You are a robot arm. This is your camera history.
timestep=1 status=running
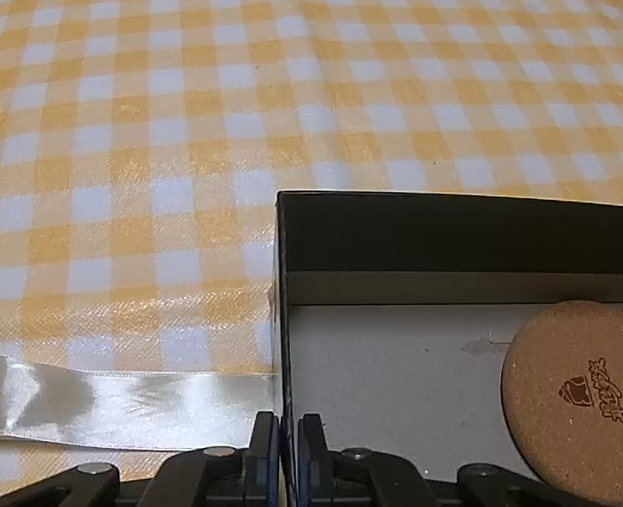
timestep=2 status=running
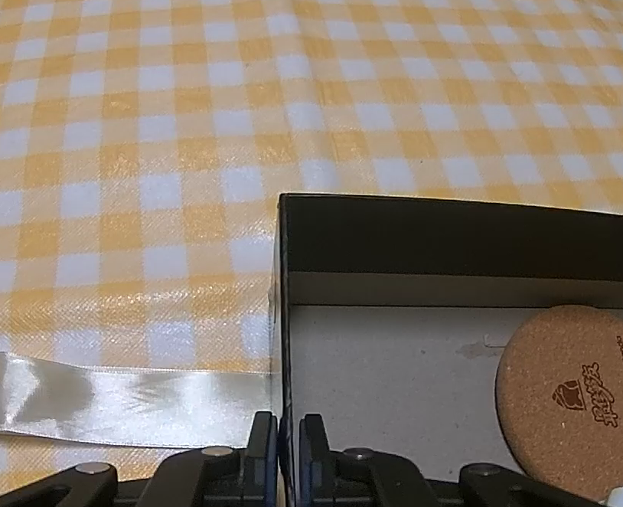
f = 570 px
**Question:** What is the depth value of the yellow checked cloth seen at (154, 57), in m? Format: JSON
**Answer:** {"answer_m": 0.309}

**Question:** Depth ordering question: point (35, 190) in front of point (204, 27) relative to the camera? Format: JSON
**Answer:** {"answer": true}

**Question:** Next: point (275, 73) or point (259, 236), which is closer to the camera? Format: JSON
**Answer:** {"answer": "point (259, 236)"}

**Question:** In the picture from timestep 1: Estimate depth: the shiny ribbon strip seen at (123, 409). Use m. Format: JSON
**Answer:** {"answer_m": 0.200}

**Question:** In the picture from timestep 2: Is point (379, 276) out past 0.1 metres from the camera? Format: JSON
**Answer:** {"answer": true}

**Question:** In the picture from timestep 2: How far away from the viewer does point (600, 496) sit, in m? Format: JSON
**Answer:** {"answer_m": 0.196}

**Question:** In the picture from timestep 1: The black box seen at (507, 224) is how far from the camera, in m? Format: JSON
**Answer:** {"answer_m": 0.205}

